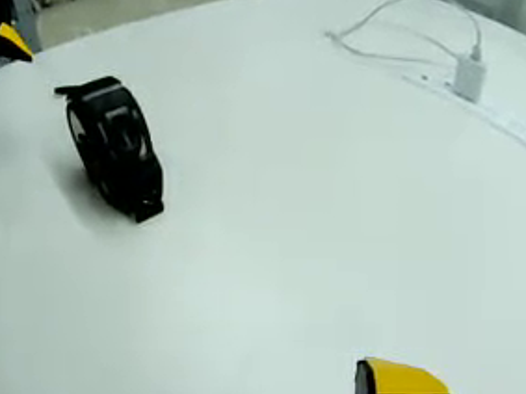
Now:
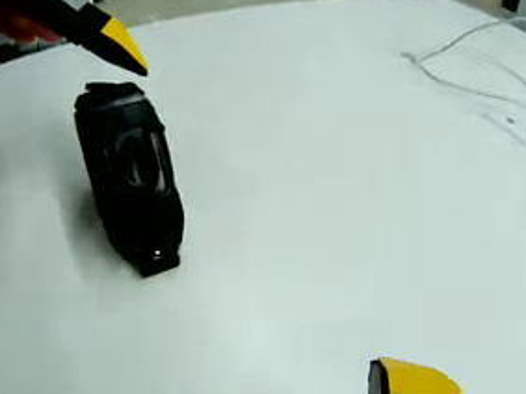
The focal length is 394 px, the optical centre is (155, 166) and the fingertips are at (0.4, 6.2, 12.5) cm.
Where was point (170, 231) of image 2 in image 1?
[153, 184]
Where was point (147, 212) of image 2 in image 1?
[133, 173]
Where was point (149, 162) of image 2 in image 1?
[135, 131]
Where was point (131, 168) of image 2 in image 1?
[121, 136]
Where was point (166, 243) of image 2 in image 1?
[151, 193]
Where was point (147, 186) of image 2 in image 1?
[135, 150]
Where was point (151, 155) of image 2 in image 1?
[136, 125]
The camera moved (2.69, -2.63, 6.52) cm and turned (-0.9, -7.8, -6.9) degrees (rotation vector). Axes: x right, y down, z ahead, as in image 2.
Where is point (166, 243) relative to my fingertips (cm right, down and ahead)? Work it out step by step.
In image 1: (151, 193)
Lens distortion: small
Corrected for the turn = (151, 193) rotated by (0.9, 7.8, 6.9) degrees = (202, 190)
Parallax in y = 190 − 243 = -53 px
Pixels from centre = 190 − 166 = 24 px
Depth = (focal length × move down − pixels from centre × move ahead) ÷ parallax = (394 × (-2.63) − 24 × 6.52) ÷ (-53) = (-1036.22 − 156.48) ÷ (-53) = -1192.7 ÷ (-53) = 22.5 cm
Right of the camera = (x − centre x) × depth ÷ focal length = (166 − 155) × 22.5 ÷ 394 = 0.6 cm
Down from the camera = (y − centre y) × depth ÷ focal length = (243 − 166) × 22.5 ÷ 394 = 4.4 cm
Offset = (right, down, depth) − fingertips = (0.6, 4.4, 22.5) − (0.4, 6.2, 12.5) = (0.2, -1.8, 10.0) cm
If I closed now, would that point be between the fingertips? no
